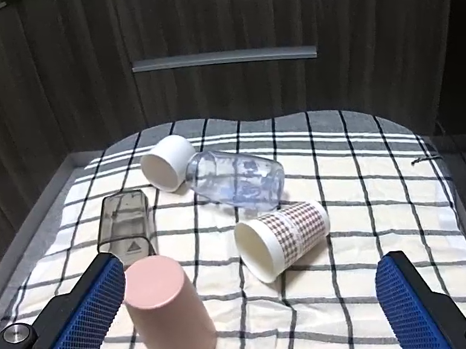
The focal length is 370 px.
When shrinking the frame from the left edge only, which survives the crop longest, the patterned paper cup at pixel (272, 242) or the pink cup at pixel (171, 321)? The patterned paper cup
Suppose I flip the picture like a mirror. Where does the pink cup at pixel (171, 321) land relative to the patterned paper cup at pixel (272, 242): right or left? Right
